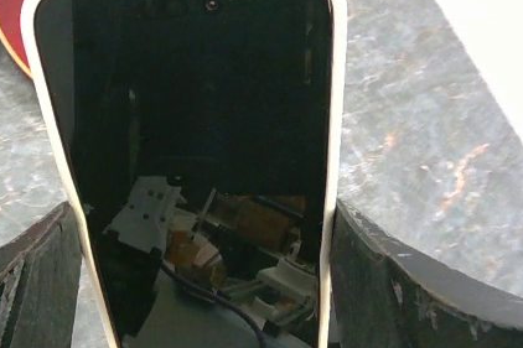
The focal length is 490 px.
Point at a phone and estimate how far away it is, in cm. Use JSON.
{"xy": [188, 71], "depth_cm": 11.6}
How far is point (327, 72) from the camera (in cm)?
11.7
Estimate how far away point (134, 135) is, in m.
0.126
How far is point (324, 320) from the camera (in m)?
0.161
